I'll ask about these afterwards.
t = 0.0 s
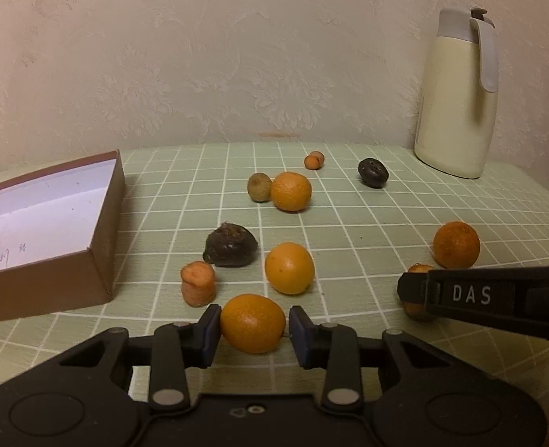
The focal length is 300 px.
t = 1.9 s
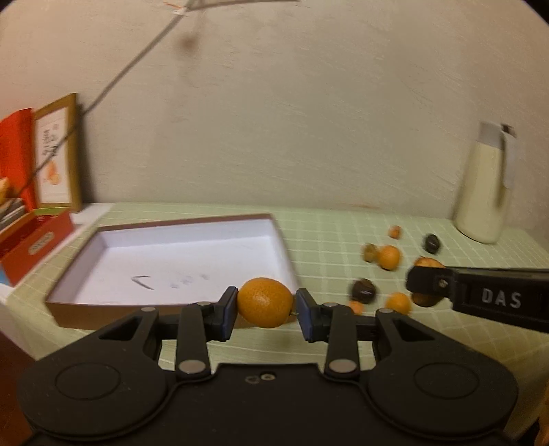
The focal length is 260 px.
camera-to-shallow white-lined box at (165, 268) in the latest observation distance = 14.7 inches
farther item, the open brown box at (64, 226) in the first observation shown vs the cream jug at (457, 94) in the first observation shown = The cream jug
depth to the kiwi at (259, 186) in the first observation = 11.4 inches
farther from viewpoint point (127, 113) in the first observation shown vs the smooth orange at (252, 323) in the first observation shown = Point (127, 113) in the first observation shown
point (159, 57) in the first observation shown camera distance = 15.6 inches
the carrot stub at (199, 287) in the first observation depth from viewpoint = 6.9 inches
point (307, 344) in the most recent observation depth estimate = 10.0 inches
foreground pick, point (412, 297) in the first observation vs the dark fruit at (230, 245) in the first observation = Point (412, 297) in the first observation
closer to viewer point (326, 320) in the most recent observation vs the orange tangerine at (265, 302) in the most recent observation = Point (326, 320) in the most recent observation
